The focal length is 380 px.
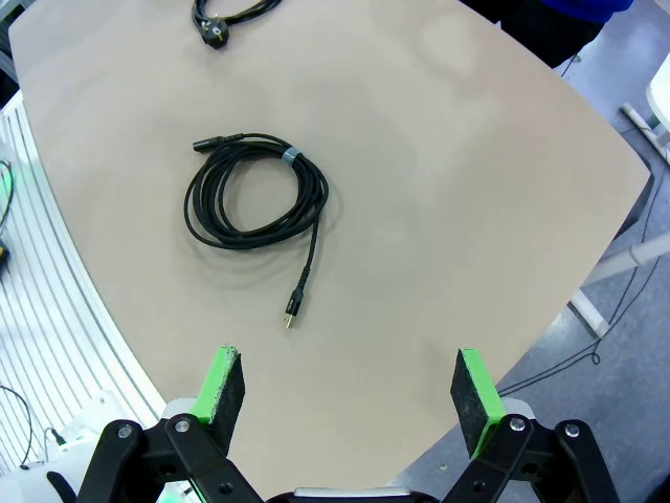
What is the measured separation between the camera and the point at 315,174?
1.194 ft

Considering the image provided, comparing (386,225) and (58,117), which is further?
(58,117)

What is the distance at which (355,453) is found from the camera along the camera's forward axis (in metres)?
0.316

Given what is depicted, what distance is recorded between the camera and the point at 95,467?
2.75 inches

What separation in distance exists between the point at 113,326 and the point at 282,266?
0.336 metres

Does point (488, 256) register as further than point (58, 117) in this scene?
No

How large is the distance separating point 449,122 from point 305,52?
0.641ft

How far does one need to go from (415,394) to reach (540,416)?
1.106m

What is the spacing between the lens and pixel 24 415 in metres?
0.478

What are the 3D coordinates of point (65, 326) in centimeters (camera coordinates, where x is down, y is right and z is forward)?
(11.2, -44.9, 51.1)

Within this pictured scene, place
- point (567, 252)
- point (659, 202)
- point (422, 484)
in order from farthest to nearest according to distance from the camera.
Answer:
point (659, 202)
point (422, 484)
point (567, 252)

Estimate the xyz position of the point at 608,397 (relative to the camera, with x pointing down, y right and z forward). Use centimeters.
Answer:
(52.1, 102.6, 109.1)

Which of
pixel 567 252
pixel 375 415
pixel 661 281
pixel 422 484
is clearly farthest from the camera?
pixel 661 281

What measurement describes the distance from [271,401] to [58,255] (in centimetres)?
49.7

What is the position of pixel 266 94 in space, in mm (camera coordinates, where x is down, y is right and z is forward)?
(-190, -80, 407)

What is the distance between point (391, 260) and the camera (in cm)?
35.4

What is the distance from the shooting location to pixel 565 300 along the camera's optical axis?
1.092 feet

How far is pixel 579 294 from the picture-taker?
3.840ft

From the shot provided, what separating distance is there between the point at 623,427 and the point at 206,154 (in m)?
1.613

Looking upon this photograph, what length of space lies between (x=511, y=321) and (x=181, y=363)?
32.3 cm

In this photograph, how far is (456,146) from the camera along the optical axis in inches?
14.83

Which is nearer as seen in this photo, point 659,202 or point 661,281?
point 661,281

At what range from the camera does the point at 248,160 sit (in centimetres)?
38.9
